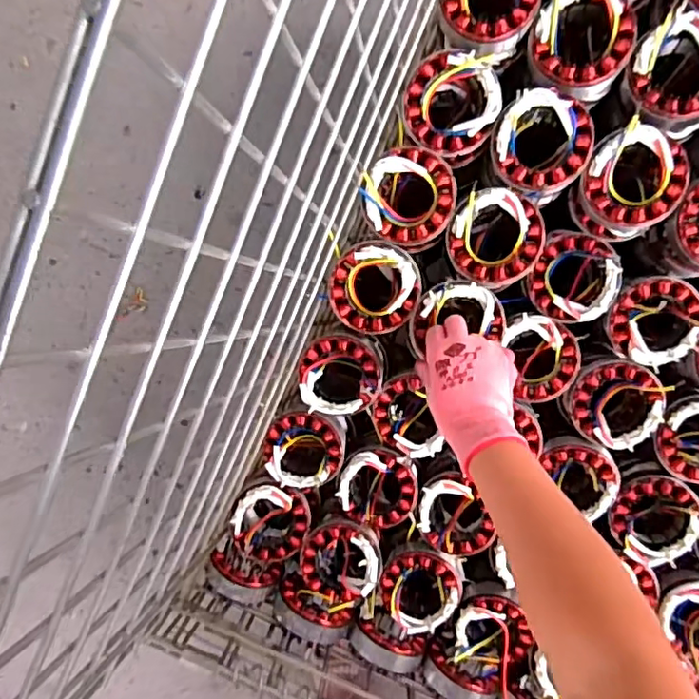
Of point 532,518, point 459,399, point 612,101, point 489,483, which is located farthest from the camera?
point 612,101

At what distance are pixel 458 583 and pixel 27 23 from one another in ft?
3.439

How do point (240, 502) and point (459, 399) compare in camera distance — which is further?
point (240, 502)

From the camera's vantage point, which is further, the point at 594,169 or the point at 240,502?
the point at 240,502

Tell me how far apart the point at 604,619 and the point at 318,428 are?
34.9 centimetres

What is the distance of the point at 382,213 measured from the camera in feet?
1.826

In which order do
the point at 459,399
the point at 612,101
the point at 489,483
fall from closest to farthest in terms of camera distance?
the point at 489,483 → the point at 459,399 → the point at 612,101

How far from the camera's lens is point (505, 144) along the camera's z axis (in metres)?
0.538

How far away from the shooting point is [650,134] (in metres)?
0.523

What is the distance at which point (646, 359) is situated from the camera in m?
0.590

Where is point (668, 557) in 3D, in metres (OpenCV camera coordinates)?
(0.320, 0.210, 0.586)

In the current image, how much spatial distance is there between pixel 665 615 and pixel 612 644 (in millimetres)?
359

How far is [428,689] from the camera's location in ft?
2.038

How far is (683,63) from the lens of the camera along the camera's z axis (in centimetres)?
55.4

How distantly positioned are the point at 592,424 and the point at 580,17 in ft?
1.242

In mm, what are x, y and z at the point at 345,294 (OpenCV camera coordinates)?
(-4, -52, 571)

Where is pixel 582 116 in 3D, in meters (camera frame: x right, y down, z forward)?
(0.205, -0.204, 0.532)

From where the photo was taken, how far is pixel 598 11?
539mm

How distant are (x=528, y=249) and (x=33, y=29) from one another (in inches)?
34.88

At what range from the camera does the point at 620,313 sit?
593 mm

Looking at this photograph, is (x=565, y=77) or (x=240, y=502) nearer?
(x=565, y=77)

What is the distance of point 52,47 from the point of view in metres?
0.960

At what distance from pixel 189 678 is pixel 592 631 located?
3.166 feet
